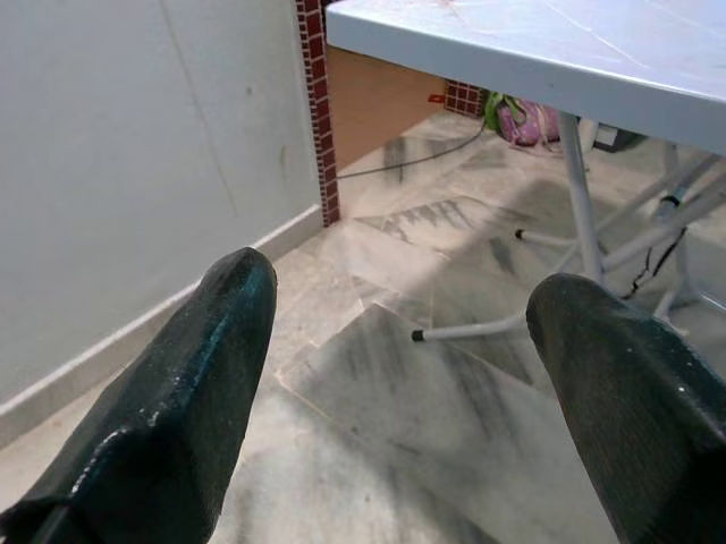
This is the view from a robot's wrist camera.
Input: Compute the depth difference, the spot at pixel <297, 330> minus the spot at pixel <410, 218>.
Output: -30.4 centimeters
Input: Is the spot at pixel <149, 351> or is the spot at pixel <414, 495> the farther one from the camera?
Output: the spot at pixel <414, 495>
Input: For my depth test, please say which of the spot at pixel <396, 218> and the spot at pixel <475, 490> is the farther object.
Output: the spot at pixel <396, 218>
